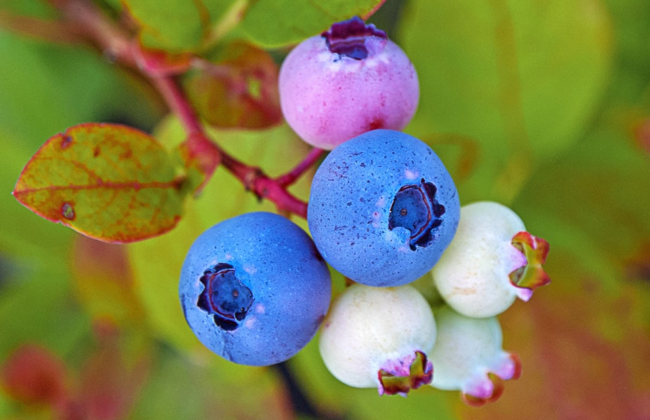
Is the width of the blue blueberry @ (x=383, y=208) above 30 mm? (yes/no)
No
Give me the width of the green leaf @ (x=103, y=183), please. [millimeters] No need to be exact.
11 mm
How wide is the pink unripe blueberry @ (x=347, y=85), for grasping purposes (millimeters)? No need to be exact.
12 mm
